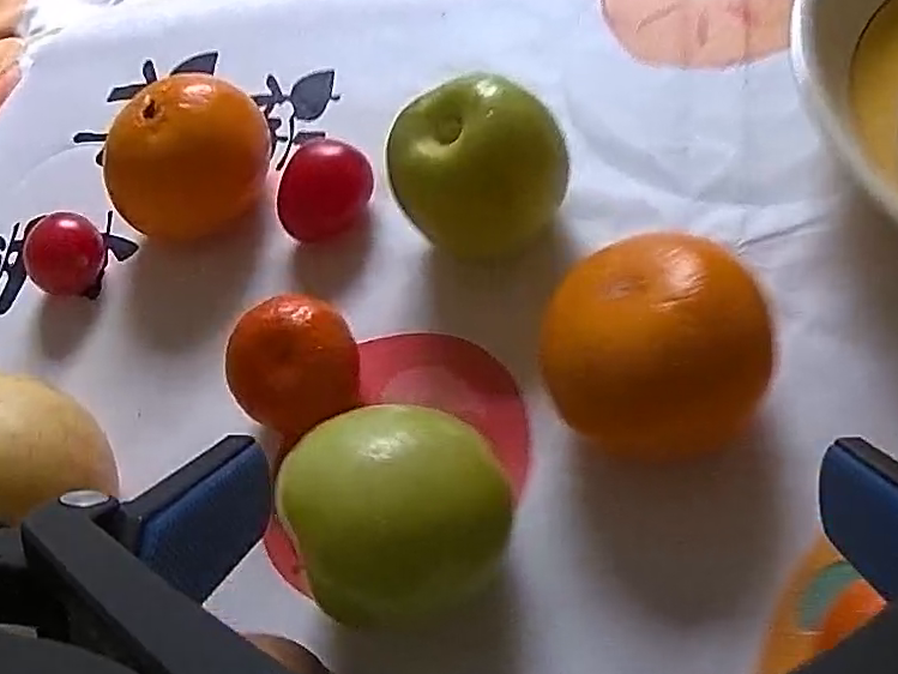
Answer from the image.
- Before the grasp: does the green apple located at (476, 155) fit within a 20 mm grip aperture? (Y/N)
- N.
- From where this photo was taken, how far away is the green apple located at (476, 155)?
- 244 mm.
